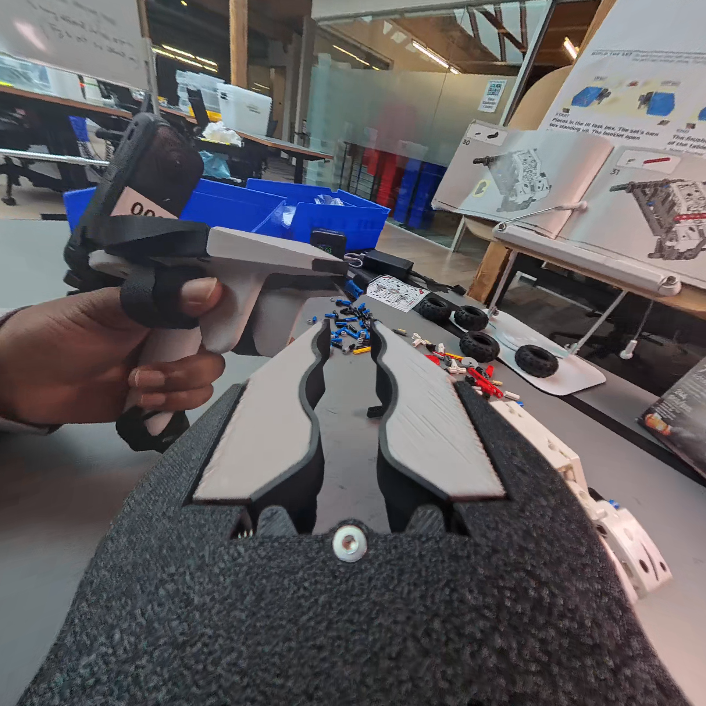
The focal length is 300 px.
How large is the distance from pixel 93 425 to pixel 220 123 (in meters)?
3.148

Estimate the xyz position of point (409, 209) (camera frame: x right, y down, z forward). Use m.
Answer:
(0.911, -2.334, 4.814)

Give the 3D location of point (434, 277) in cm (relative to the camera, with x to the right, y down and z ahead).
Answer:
(81.6, -75.7, 296.7)

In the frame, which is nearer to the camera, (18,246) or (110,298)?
(110,298)

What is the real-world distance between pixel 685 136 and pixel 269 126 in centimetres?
494.6

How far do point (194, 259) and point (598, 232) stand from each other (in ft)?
1.468

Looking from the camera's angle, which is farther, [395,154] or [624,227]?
[395,154]

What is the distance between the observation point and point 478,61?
3.492m

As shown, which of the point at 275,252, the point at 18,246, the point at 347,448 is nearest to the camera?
the point at 275,252

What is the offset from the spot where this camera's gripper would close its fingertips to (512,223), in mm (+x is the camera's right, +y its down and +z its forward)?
(218, -164, 253)

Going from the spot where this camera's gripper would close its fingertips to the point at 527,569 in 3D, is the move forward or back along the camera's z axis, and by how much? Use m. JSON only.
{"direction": "back", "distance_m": 0.104}

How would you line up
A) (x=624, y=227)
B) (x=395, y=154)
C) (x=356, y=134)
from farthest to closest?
(x=356, y=134)
(x=395, y=154)
(x=624, y=227)

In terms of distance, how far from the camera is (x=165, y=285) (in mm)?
141

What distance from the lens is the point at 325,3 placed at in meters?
4.487

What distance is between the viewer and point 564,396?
0.399 meters

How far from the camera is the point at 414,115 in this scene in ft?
13.355

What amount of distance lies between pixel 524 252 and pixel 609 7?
2219mm

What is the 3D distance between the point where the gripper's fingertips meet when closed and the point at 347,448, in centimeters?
14.5

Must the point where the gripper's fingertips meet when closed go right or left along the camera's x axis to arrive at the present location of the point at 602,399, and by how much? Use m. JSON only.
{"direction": "right", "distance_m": 0.347}

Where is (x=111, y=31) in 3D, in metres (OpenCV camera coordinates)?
(-1.290, -1.718, 1.581)

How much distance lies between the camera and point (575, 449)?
317 mm

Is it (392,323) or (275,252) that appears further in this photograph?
(392,323)

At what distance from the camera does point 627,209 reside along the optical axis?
350mm

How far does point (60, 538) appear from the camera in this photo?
168 millimetres

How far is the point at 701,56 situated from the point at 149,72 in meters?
2.518

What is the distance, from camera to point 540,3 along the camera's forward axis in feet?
9.616

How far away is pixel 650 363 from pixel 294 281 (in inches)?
112.21
